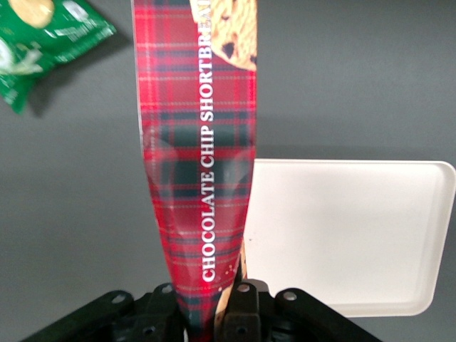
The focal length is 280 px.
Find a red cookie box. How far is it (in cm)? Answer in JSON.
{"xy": [199, 164], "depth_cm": 9.6}
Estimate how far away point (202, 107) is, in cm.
9.3
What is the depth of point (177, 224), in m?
0.099
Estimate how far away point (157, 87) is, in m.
0.093
